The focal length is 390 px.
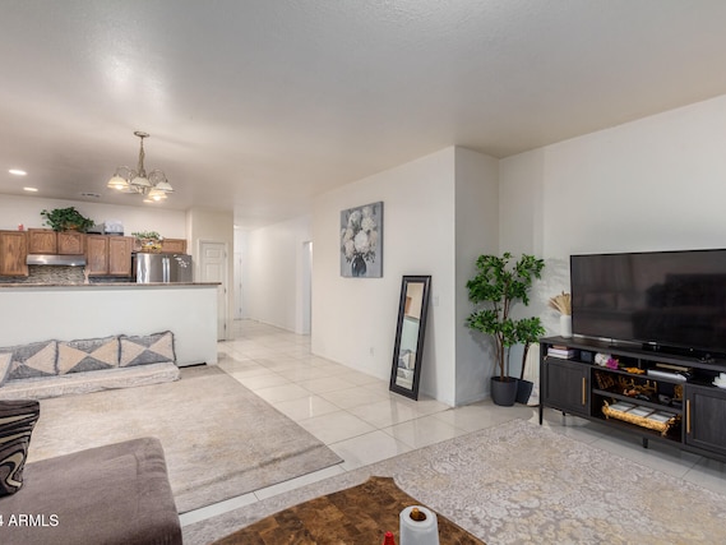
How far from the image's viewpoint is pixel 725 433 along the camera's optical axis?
97.0 inches

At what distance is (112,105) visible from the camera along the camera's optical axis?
3.22 m

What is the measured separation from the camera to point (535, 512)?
2217mm

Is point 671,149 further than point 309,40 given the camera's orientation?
Yes

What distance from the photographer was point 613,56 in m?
2.38

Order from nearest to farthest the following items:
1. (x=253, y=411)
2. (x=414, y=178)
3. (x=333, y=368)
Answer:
(x=253, y=411) → (x=414, y=178) → (x=333, y=368)

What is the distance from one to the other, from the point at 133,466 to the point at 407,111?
3.04 m

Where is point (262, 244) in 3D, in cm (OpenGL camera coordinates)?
(-276, 77, -1073)

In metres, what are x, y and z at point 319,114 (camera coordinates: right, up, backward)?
(-0.37, 1.37, -3.35)

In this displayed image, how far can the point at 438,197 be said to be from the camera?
423 centimetres

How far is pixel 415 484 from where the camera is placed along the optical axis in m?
2.53

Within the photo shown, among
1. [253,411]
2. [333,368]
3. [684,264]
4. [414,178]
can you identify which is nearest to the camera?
[684,264]

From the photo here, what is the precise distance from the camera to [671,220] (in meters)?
3.16

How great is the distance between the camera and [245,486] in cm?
253

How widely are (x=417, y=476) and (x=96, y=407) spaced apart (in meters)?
3.36

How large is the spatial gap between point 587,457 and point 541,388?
2.51 ft

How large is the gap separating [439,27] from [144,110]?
254 centimetres

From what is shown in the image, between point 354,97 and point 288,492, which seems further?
point 354,97

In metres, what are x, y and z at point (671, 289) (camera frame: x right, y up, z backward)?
(2.38, -0.13, -2.89)

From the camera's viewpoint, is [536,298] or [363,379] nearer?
[536,298]

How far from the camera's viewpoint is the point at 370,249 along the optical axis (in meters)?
5.23

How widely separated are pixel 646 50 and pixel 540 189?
1.90m

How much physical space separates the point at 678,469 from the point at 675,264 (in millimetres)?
1485
